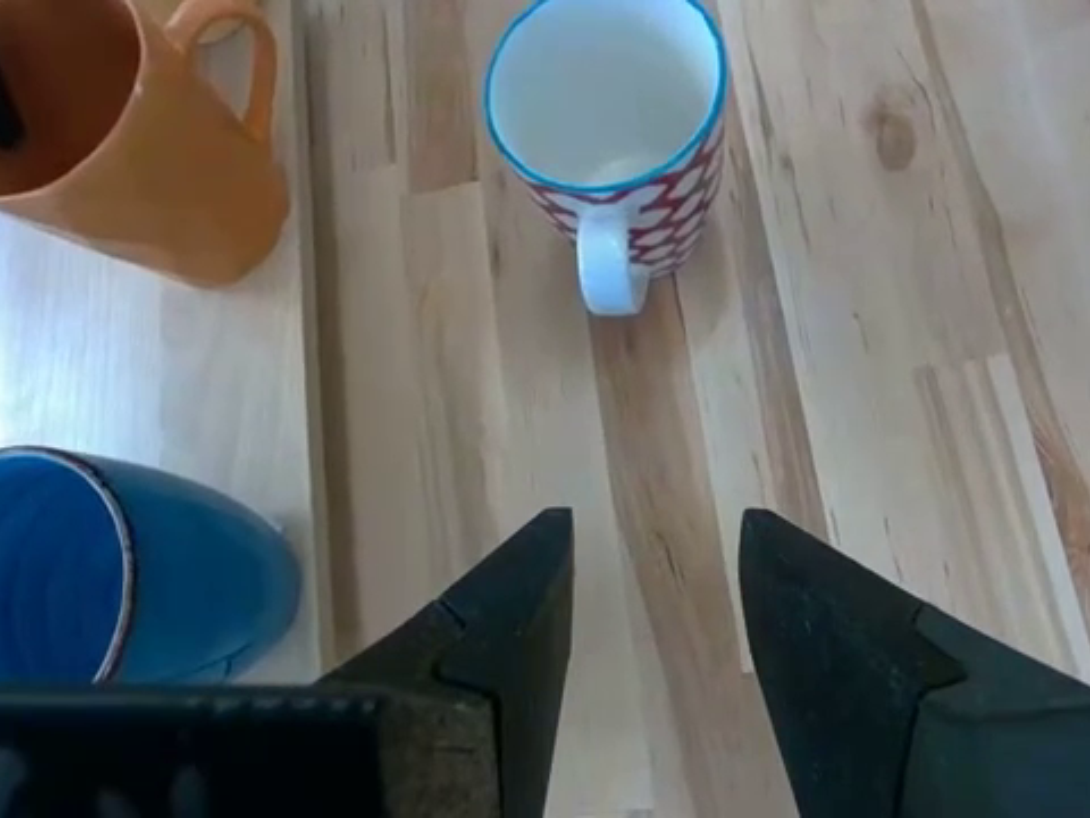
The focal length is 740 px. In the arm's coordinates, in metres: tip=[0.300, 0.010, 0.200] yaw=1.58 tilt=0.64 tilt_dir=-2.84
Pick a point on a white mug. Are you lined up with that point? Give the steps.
White mug: at (607, 67)
Spot straight below the gripper: (732, 587)
Gap right in the picture ≈ -0.033 m
Gap up in the picture ≈ 0.189 m
Picture right, in the arm's axes = (cos(yaw), sin(yaw)) = (cos(1.58), sin(1.58)) = (-0.009, 1.000)
Picture up, in the arm's axes = (-sin(yaw), cos(yaw)) = (-1.000, -0.009)
Move = gap right × picture right + gap up × picture up = -0.033 × (-0.009, 1.000) + 0.189 × (-1.000, -0.009) = (-0.189, -0.035) m
Target = tip + move = (0.300, 0.010) + (-0.189, -0.035) = (0.111, -0.025) m
Length of the move = √((-0.189)² + (-0.035)²) = 0.192 m
Lined up (within 0.02 m)? 0.192 ≥ 0.02, so no
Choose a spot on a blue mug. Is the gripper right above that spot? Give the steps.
Blue mug: at (82, 571)
Spot straight below the gripper: (732, 587)
Gap right in the picture ≈ -0.220 m
Gap up in the picture ≈ 0.003 m
Picture right, in the arm's axes = (cos(yaw), sin(yaw)) = (cos(1.58), sin(1.58)) = (-0.009, 1.000)
Picture up, in the arm's axes = (-sin(yaw), cos(yaw)) = (-1.000, -0.009)
Move = gap right × picture right + gap up × picture up = -0.220 × (-0.009, 1.000) + 0.003 × (-1.000, -0.009) = (-0.001, -0.220) m
Target = tip + move = (0.300, 0.010) + (-0.001, -0.220) = (0.299, -0.210) m
Length of the move = √((-0.001)² + (-0.220)²) = 0.220 m
Lined up (within 0.02 m)? 0.220 ≥ 0.02, so no
